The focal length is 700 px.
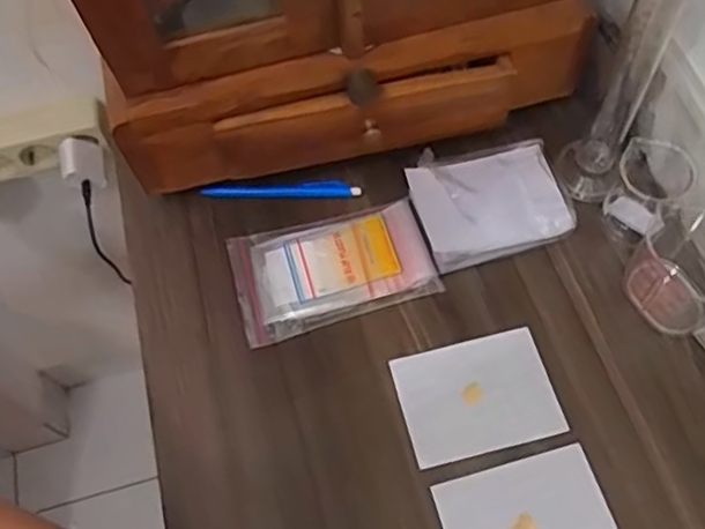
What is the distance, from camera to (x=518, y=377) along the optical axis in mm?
519

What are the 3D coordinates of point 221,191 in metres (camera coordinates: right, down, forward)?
(-0.115, -0.064, 0.609)

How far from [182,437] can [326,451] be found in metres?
0.110

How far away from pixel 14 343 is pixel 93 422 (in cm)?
28.6

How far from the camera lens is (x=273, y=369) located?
0.530 m

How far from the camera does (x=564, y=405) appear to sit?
509 millimetres

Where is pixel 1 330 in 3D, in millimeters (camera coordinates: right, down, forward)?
(-549, 104, 1089)

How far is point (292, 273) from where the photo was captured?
557mm

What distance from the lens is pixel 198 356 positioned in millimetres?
538

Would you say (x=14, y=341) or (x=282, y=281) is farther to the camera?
(x=14, y=341)

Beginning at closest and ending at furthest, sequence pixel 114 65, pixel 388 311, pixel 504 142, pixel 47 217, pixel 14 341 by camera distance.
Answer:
pixel 114 65 → pixel 388 311 → pixel 504 142 → pixel 47 217 → pixel 14 341

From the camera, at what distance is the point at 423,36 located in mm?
523

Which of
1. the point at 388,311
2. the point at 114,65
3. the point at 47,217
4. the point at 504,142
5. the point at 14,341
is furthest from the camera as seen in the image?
the point at 14,341

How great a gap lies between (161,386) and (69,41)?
0.297 m

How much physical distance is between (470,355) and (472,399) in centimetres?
3.4

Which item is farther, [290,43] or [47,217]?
[47,217]

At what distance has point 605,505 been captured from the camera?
1.560 ft

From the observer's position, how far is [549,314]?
54.0cm

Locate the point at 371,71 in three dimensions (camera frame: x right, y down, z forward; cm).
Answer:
(1.4, -14.7, 52.7)

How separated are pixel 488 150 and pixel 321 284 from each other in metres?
0.184

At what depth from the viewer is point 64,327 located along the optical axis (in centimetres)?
112.3

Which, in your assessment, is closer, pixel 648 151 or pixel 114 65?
pixel 114 65

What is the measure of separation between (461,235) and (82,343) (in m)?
0.851
